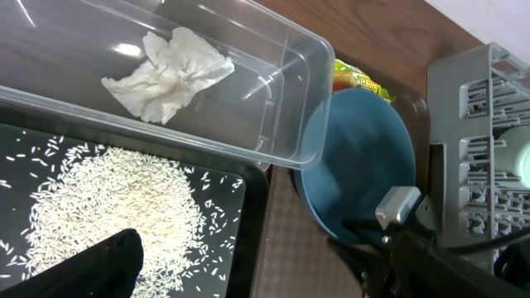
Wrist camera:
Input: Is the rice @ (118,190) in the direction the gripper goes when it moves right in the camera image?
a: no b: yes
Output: a
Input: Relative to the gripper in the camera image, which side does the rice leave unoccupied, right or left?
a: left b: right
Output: b
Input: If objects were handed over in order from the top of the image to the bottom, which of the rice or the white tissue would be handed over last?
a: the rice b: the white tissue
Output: a
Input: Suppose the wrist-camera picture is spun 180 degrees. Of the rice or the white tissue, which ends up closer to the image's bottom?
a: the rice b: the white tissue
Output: b
